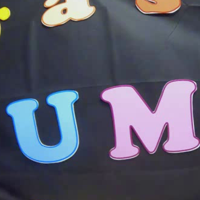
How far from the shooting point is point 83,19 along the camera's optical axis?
78.0cm

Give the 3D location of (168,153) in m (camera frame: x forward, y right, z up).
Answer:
(0.711, 0.271, -0.232)

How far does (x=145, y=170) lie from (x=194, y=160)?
20.8 centimetres

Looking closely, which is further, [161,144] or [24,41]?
[24,41]

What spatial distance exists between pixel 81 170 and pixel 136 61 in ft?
1.803

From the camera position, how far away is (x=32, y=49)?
2.654 ft

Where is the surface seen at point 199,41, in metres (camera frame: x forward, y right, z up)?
(0.714, 0.394, 0.300)

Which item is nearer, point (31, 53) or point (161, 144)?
point (161, 144)

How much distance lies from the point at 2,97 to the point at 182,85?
0.765m

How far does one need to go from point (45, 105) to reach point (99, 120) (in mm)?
232

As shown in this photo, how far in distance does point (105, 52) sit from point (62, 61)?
17.6 cm

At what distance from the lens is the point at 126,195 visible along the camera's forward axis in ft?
2.390

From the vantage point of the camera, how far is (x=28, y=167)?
31.44 inches

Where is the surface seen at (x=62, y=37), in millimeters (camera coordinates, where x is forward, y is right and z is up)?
(792, -158, 311)

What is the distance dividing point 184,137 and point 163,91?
0.220 meters

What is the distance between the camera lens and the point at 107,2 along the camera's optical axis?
77.4 cm

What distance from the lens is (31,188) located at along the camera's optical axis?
2.613 ft

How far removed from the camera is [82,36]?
2.558 ft

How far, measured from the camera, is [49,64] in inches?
31.28

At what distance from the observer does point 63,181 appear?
0.773 m

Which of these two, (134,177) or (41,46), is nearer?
(134,177)
